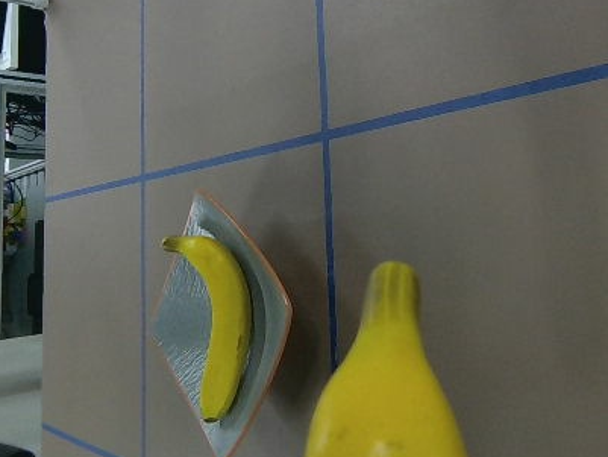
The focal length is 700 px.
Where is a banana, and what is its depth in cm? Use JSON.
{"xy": [206, 254], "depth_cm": 71.9}
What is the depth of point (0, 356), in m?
1.674
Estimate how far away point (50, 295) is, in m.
1.254
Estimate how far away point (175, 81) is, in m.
0.950
